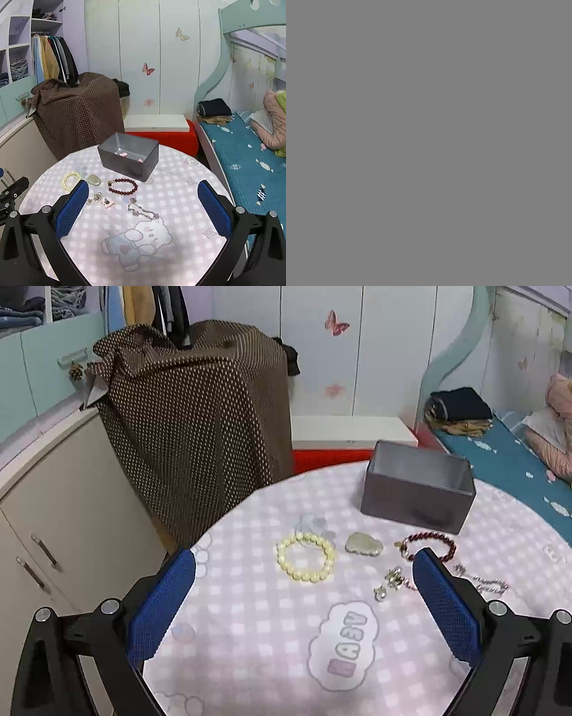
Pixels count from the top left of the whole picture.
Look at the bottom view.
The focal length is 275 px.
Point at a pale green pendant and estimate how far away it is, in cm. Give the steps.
Location: (364, 543)
Edge pixels: (346, 541), (383, 547)
Size in pixels = √((383 - 346)² + (547 - 541)²) = 37 px
True size ≈ 4.4 cm
Distance = focal length · true size / size in pixels = 275 · 4.4 / 37 = 32.7 cm
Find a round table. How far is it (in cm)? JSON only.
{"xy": [260, 654], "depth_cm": 20.2}
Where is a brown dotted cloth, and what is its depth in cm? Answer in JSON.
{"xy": [197, 413], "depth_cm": 65.0}
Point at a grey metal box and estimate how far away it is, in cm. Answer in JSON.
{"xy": [418, 487], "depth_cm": 30.5}
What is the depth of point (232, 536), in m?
0.326
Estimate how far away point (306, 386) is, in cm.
137.8
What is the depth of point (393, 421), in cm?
139.9
